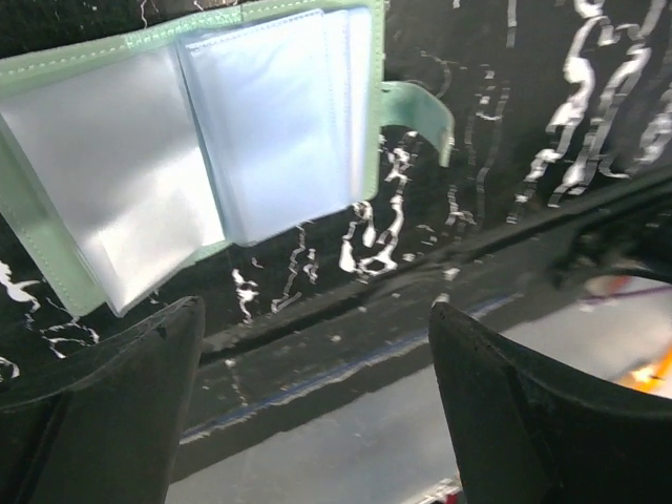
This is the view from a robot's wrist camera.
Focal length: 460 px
Question: Where along the depth axis is the surface at (131, 197), counting from the camera in mm? Tell me briefly.
Answer: The surface at (131, 197) appears at a camera distance of 177 millimeters.

Question: How far back from the lens is the surface at (415, 294) in mm? Tell me briefly.
Answer: The range from the camera to the surface at (415, 294) is 338 millimeters.

Question: Along the viewing direction, how far away is the surface at (383, 275) in mm? Tell me briefly.
Answer: Seen from the camera, the surface at (383, 275) lies at a depth of 302 millimeters.

